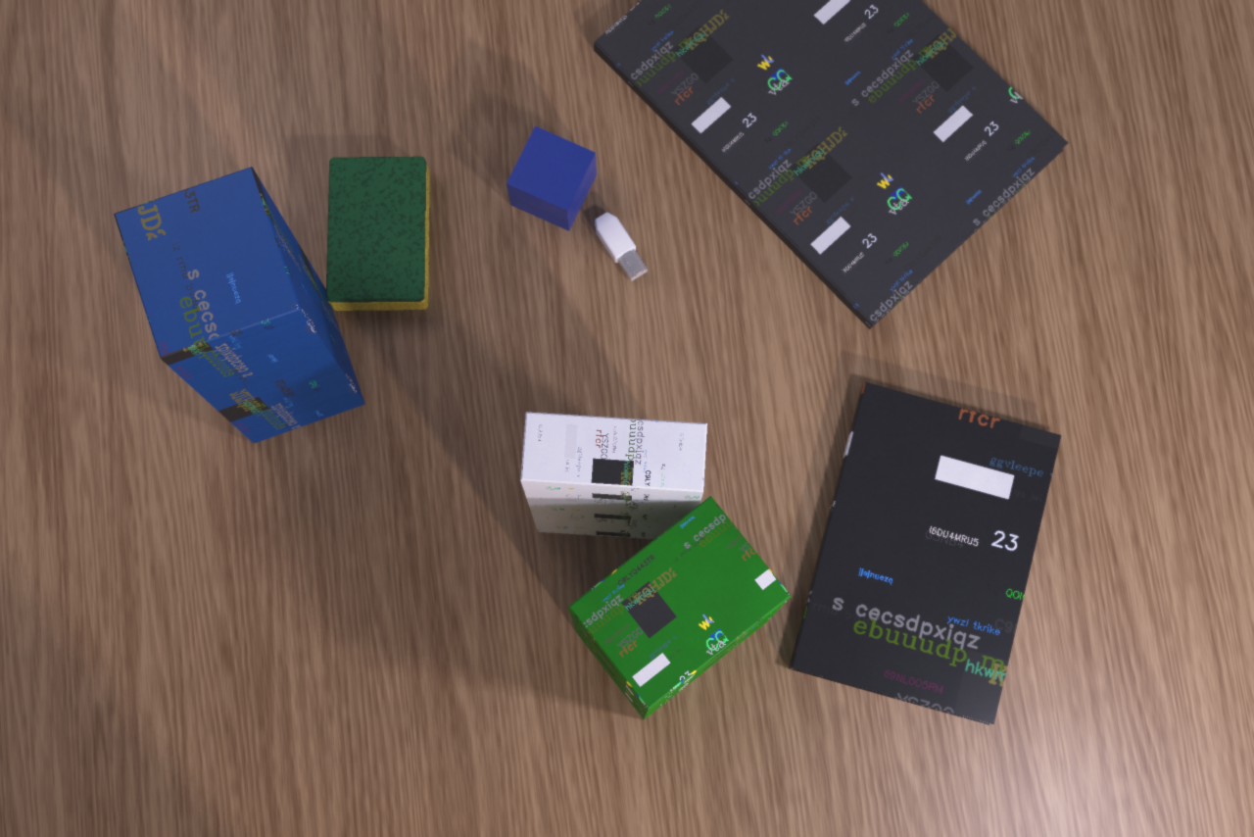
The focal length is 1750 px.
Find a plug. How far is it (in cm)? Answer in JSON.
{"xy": [619, 245], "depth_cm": 105.8}
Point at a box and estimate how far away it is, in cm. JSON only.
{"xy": [611, 473], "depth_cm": 85.5}
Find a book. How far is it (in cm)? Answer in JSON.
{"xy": [926, 554], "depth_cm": 101.9}
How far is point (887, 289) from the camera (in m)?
1.052
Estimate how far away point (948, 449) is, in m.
1.032
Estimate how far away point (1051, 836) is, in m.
1.001
